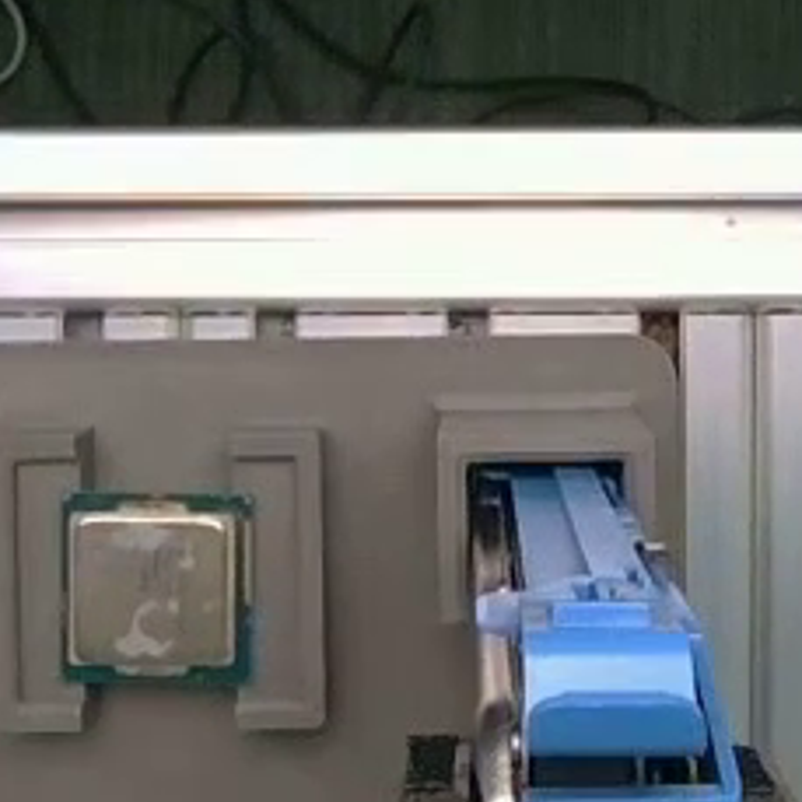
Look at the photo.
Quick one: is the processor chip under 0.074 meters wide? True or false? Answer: true
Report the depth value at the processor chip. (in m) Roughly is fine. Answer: 0.27 meters from the camera.
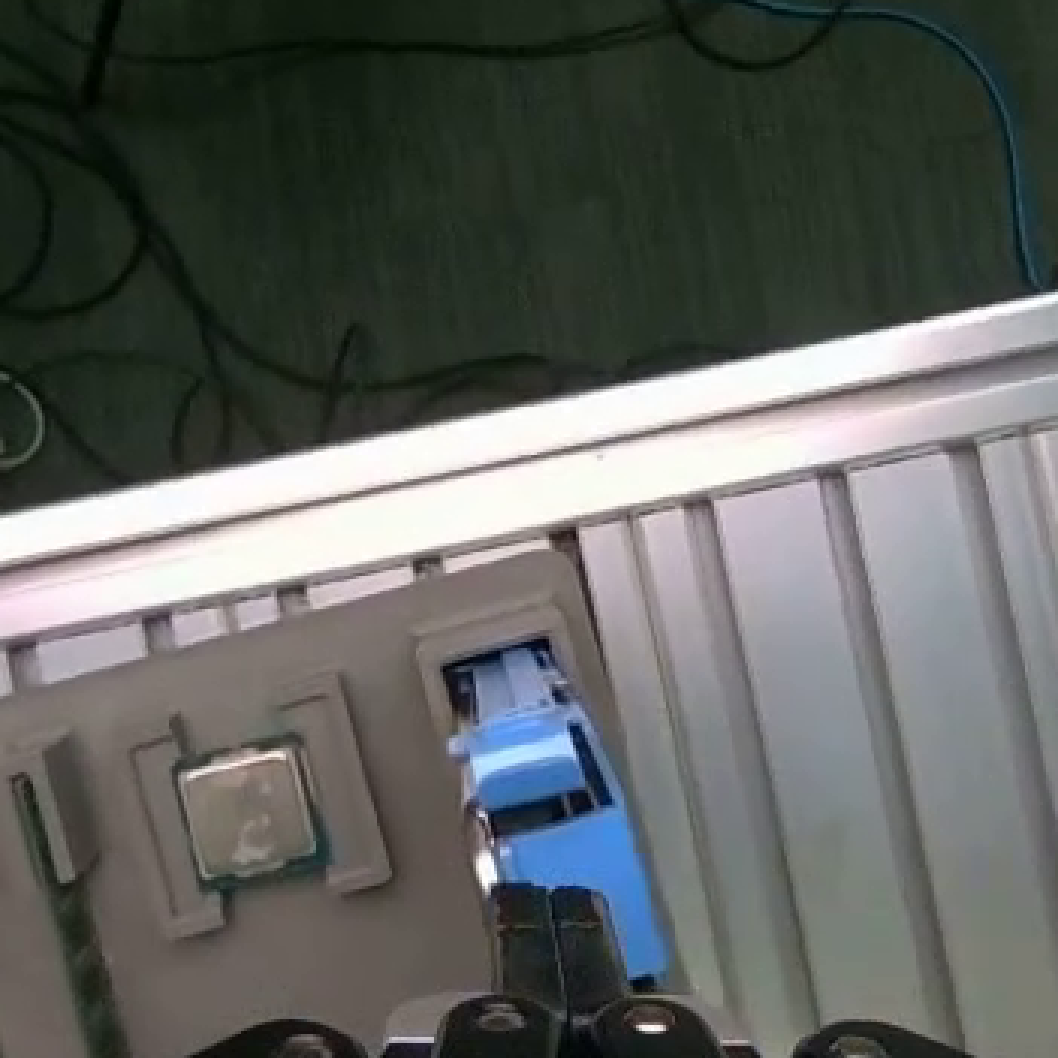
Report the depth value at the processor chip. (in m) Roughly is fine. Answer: 0.32 meters from the camera.
